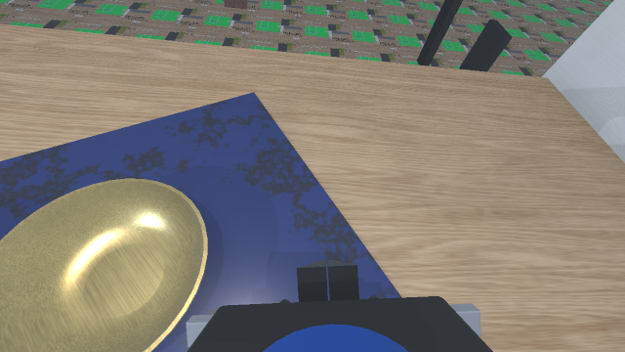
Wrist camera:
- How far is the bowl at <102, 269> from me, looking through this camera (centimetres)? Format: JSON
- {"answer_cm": 22.0}
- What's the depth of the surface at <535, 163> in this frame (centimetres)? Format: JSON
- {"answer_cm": 36.3}
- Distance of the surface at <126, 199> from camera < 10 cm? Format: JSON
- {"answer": false}
